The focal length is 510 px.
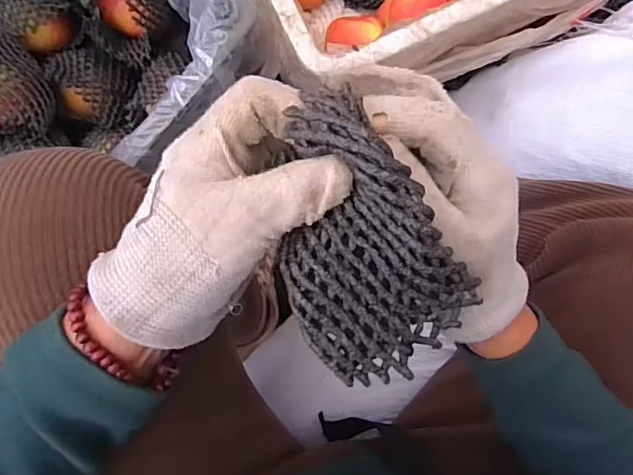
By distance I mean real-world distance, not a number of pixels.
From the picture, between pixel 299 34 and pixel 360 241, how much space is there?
254 millimetres

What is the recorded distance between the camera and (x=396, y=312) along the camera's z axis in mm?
207

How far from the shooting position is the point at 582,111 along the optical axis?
17.05 inches

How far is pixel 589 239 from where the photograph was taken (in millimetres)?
362

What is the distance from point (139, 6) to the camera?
51.2 cm

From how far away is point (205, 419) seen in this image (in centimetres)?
35.7

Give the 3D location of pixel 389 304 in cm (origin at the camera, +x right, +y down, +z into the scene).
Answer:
(3.1, 2.8, 20.6)

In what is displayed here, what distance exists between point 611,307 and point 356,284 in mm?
254

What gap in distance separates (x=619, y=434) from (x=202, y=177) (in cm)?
26.8

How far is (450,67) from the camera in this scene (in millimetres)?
485

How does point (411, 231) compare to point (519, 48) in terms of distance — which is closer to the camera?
point (411, 231)

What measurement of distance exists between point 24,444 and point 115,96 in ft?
1.338

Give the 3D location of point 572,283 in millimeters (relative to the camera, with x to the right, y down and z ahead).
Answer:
(196, 35, 369)

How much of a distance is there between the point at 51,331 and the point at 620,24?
0.562 m

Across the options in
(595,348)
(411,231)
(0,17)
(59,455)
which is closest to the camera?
(411,231)

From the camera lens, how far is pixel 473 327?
0.240 metres

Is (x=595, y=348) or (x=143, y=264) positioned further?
(x=595, y=348)

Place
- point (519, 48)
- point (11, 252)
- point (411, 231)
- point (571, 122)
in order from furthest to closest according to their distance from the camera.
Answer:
1. point (519, 48)
2. point (571, 122)
3. point (11, 252)
4. point (411, 231)

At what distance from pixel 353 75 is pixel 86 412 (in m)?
0.190

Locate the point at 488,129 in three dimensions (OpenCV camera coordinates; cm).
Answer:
(17.0, -10.6, 48.4)

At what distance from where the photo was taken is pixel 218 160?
0.698 feet

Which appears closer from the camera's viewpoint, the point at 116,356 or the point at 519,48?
the point at 116,356

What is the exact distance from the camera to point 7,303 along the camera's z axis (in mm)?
314
